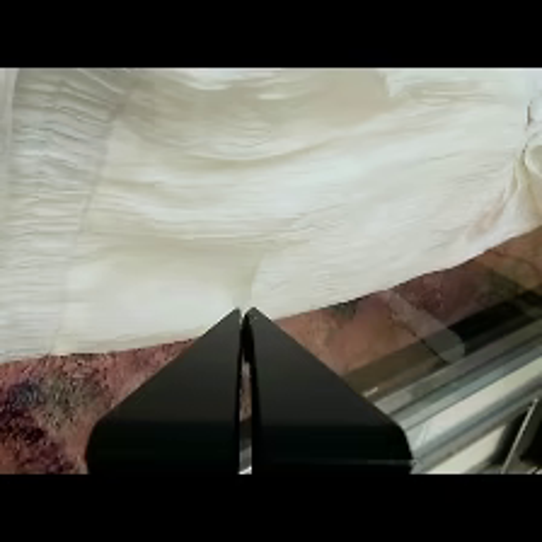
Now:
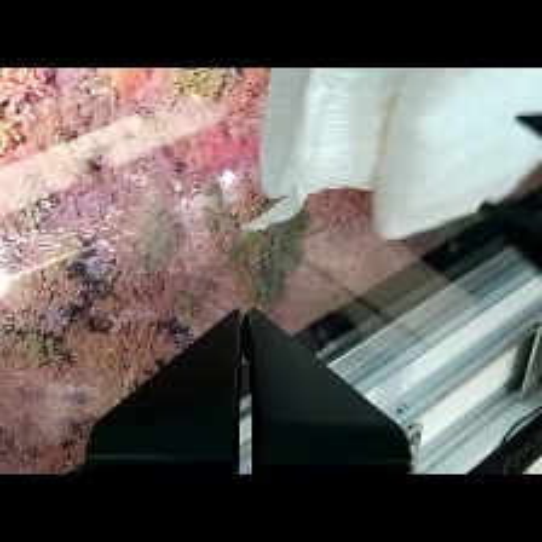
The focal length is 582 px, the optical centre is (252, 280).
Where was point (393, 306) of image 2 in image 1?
[433, 358]
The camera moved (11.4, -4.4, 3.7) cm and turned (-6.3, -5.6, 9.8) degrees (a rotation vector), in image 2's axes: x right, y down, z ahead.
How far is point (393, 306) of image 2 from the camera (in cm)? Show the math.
In image 1: (433, 358)
Lens distortion: small
With the camera's turn undone = (433, 358) rotated by (6.3, 5.6, -9.8) degrees = (502, 258)
Disparity in x = 502 − 393 = 109 px
Pixels from centre = 502 − 252 = 250 px
Depth = (focal length × move right − pixels from centre × move ahead) ÷ disparity = (582 × 11.4 − 250 × 3.7) ÷ 109 = (6634.8 − 925) ÷ 109 = 5709.8 ÷ 109 = 52.4 cm
